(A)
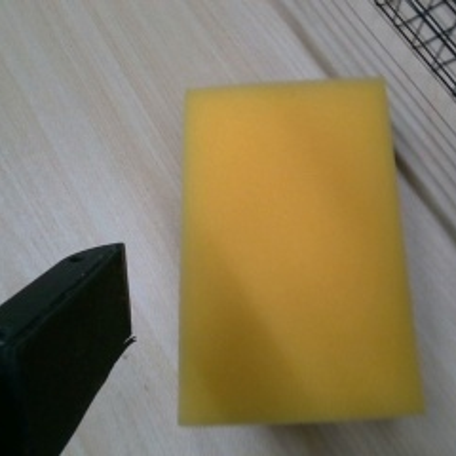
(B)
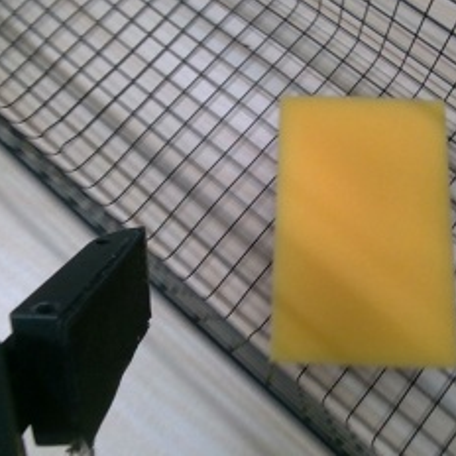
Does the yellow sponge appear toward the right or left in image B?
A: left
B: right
B: right
